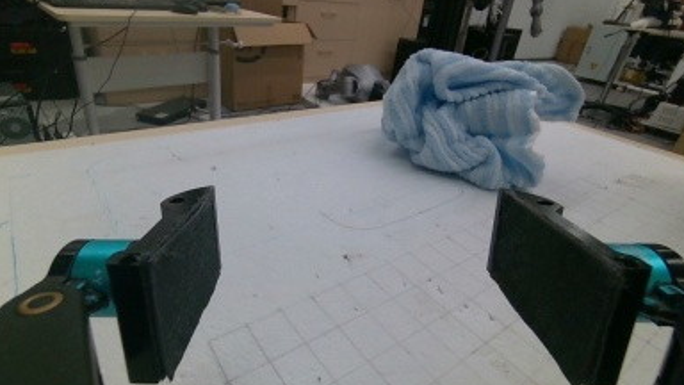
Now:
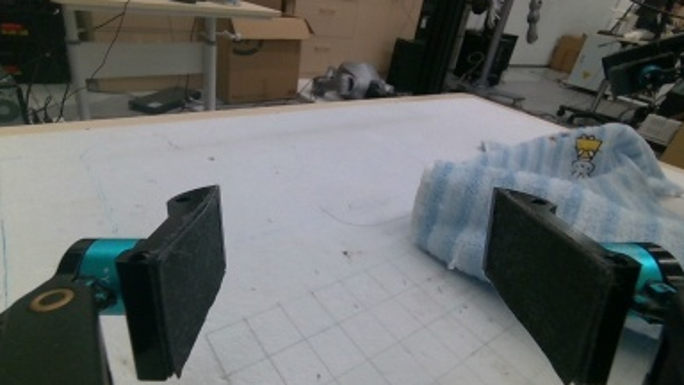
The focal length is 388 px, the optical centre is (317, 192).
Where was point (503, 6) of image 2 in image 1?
[505, 0]
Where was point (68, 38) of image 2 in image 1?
[75, 54]
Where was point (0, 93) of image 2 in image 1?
[12, 111]
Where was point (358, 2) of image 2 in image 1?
[359, 4]
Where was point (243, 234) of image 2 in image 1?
[245, 241]
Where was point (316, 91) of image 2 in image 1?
[320, 95]
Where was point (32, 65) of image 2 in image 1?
[42, 81]
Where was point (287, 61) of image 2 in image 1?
[291, 66]
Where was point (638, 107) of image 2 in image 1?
[649, 96]
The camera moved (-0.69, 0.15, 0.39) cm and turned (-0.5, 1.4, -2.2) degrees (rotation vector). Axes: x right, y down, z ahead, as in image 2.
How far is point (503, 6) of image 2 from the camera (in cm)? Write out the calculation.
In image 1: (505, 0)
Lens distortion: small
With the camera's turn undone = (505, 0) rotated by (0.5, -1.4, 2.2) degrees = (501, 5)
Shift in x = 501 - 503 = -2 px, too small to triangulate
Estimated depth ~ 322.6 cm
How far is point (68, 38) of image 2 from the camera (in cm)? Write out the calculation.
In image 1: (75, 54)
Lens distortion: small
With the camera's turn undone = (75, 54) rotated by (0.5, -1.4, 2.2) degrees = (66, 38)
Shift in x = 66 - 68 = -2 px, too small to triangulate
Estimated depth ~ 146.9 cm
